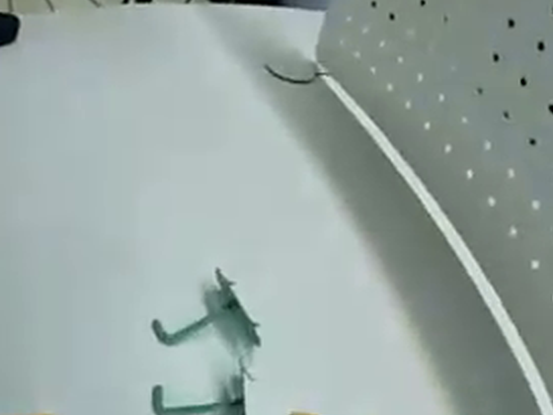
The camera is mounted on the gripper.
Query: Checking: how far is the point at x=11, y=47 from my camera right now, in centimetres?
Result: Approximately 34.2 cm.
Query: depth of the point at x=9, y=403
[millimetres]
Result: Approximately 146 mm.
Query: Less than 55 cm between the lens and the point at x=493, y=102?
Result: Yes.
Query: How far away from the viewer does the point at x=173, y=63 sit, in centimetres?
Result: Approximately 37.6 cm.
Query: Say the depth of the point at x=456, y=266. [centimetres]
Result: Approximately 28.6 cm.
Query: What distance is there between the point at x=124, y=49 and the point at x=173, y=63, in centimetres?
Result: Approximately 5.3 cm.
